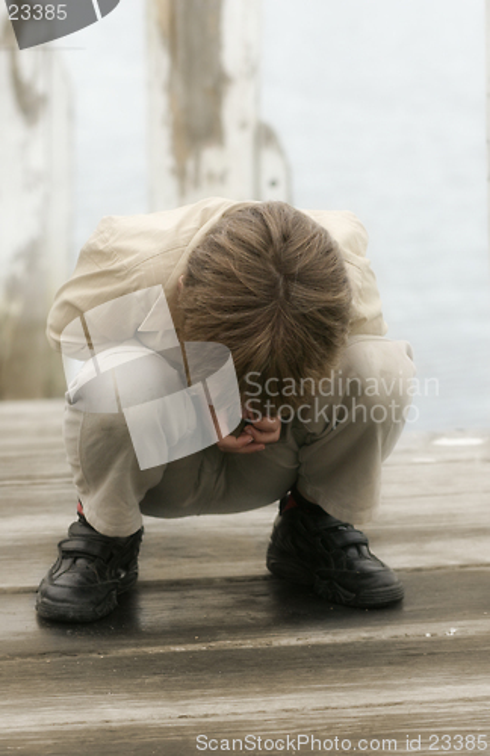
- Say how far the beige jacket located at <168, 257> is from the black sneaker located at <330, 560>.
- approx. 1.2 feet
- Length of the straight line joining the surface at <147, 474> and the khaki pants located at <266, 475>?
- approx. 0.5 feet
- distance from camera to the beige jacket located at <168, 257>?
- approx. 4.0 feet
